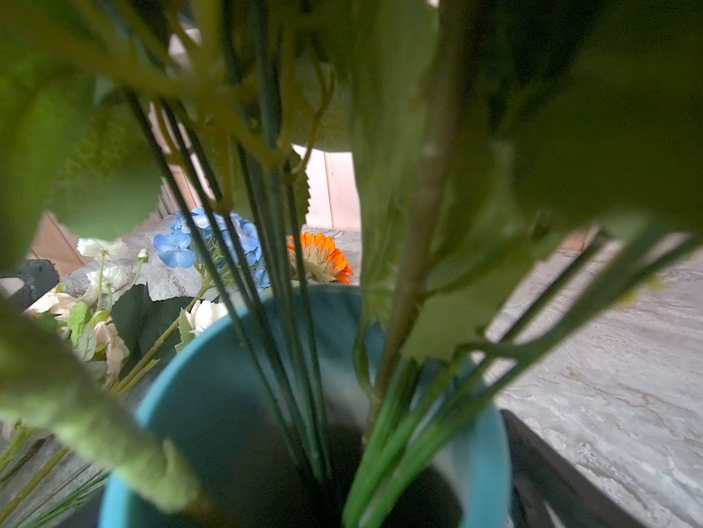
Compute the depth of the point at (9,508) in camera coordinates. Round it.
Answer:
24 cm
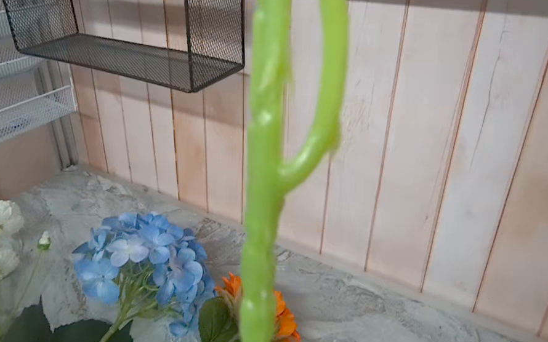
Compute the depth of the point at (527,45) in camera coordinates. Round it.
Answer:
42 cm
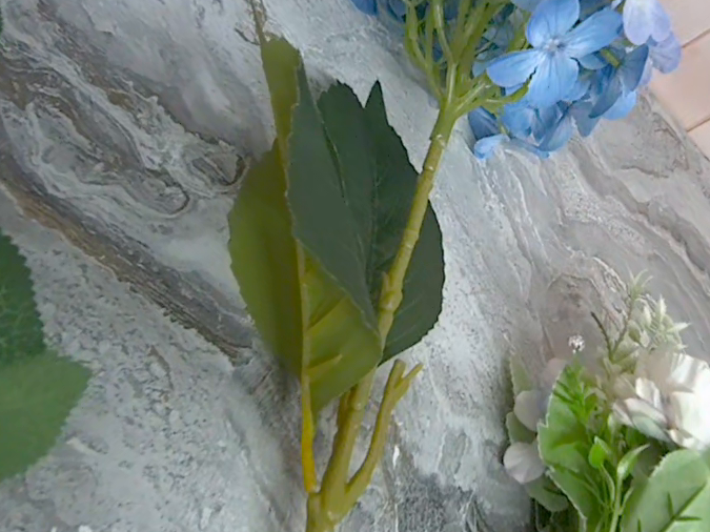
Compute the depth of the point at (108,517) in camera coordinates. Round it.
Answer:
22 cm
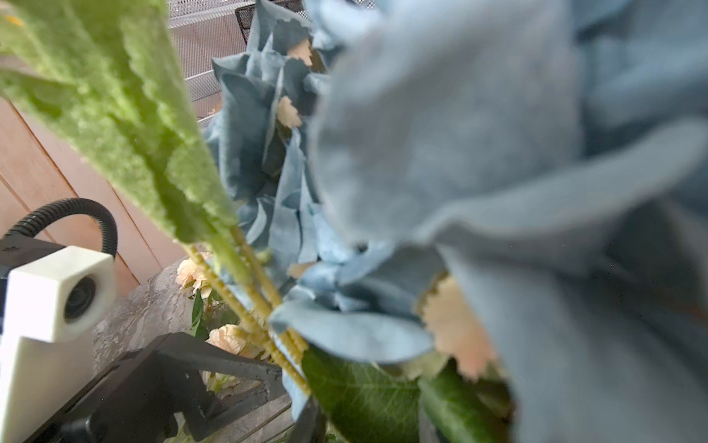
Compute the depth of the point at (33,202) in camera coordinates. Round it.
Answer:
60 cm
